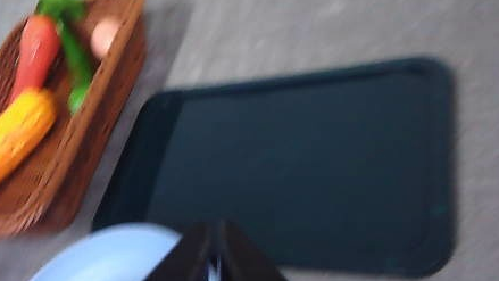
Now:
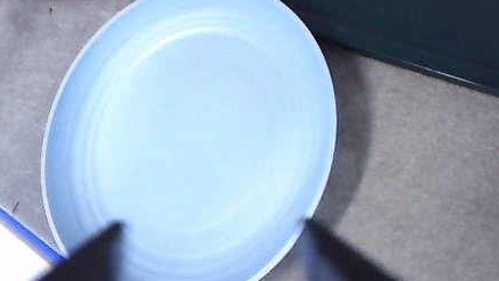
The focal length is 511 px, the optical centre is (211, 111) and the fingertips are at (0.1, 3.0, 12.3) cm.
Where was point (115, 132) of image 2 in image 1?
out of view
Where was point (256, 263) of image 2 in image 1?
out of view
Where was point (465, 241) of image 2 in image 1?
out of view
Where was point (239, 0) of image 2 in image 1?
[141, 243]
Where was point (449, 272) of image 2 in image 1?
out of view
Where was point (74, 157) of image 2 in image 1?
out of view
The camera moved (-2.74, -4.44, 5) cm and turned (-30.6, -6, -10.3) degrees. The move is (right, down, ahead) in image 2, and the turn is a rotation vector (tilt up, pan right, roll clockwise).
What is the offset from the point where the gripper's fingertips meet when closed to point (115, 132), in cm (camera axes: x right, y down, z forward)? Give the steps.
Match in image 1: out of view, so can't triangulate
Depth ≈ 35.2 cm
Right of the camera = (x − centre x) × depth / focal length = (115 − 211) × 35.2 / 511 = -6.6 cm
Down from the camera = (y − centre y) × depth / focal length = (132 − 111) × 35.2 / 511 = 1.4 cm
From the fingertips = (right, down, depth) − fingertips = (-6.6, 1.4, 35.2) − (0.1, 3.0, 12.3) = (-6.7, -1.6, 22.9) cm
Between the fingers? no
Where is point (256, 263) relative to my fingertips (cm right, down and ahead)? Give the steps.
Match in image 1: out of view, so can't triangulate
Depth ≈ 26.3 cm
Right of the camera = (x − centre x) × depth / focal length = (256 − 211) × 26.3 / 511 = 2.3 cm
Down from the camera = (y − centre y) × depth / focal length = (263 − 111) × 26.3 / 511 = 7.8 cm
From the fingertips = (right, down, depth) − fingertips = (2.3, 7.8, 26.3) − (0.1, 3.0, 12.3) = (2.2, 4.8, 14.0) cm
Between the fingers? no
